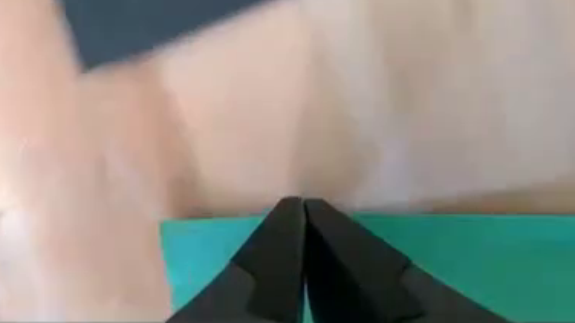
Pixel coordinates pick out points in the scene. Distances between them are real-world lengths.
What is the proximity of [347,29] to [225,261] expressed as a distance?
59 mm

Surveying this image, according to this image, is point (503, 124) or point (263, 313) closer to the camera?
point (263, 313)

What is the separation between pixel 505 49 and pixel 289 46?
0.043m

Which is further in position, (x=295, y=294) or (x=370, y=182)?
(x=370, y=182)

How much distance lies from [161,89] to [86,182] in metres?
0.032

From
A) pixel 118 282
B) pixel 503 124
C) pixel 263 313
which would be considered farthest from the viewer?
pixel 118 282

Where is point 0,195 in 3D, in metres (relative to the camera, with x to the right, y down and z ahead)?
(-0.077, 0.009, 0.128)

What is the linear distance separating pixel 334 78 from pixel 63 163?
0.233ft

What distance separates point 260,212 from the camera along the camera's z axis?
0.114m

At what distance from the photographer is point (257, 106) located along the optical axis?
0.363ft

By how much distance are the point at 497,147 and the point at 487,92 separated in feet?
0.037

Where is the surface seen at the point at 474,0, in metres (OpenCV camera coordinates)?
(0.037, -0.032, 0.099)

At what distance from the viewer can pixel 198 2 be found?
109 mm

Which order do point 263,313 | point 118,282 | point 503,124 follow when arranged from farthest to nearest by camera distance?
point 118,282
point 503,124
point 263,313

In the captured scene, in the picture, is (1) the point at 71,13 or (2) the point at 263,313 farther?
(1) the point at 71,13

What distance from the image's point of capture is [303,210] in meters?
0.099

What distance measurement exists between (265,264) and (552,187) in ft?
0.209

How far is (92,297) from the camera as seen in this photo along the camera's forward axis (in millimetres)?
127

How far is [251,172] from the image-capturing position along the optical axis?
0.113m

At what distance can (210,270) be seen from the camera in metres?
0.118

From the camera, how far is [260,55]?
10.9 centimetres

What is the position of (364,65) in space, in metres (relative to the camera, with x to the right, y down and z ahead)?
(0.016, -0.020, 0.105)

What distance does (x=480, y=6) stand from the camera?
99 mm
